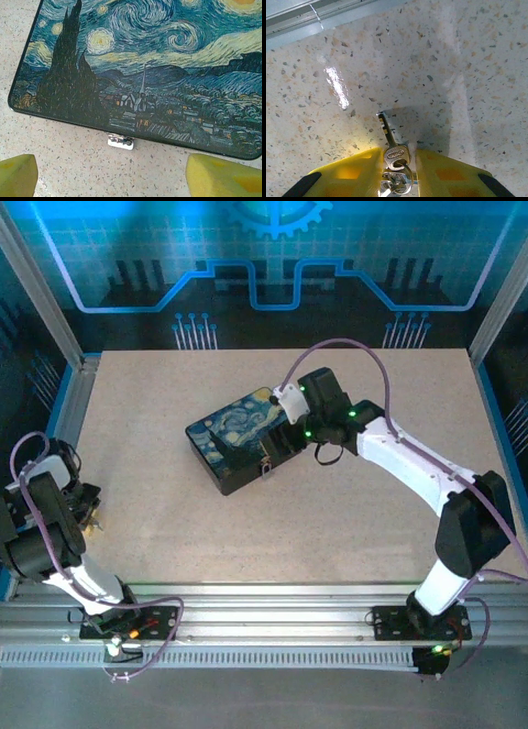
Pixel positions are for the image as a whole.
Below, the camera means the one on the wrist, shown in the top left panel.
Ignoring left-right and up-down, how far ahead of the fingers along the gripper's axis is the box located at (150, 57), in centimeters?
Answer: About 12.9 centimeters along the axis.
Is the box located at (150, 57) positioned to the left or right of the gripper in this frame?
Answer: Right for the box located at (150, 57).
